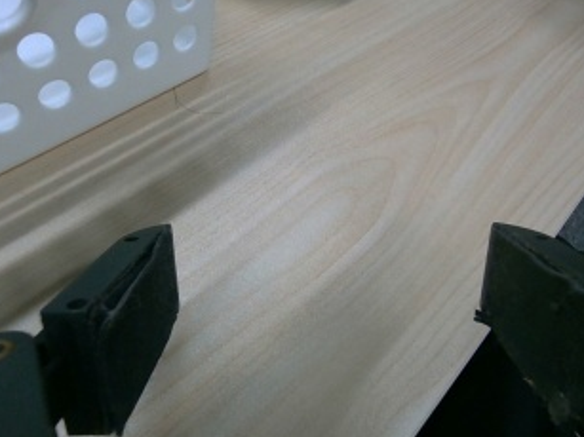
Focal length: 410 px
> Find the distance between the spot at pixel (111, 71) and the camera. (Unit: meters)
0.125 meters
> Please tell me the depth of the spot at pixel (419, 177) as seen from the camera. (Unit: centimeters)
15.5 centimeters
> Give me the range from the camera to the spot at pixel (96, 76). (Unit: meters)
0.123 meters
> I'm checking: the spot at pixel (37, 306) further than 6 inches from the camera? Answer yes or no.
No
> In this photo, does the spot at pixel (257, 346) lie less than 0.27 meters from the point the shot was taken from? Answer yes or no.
Yes
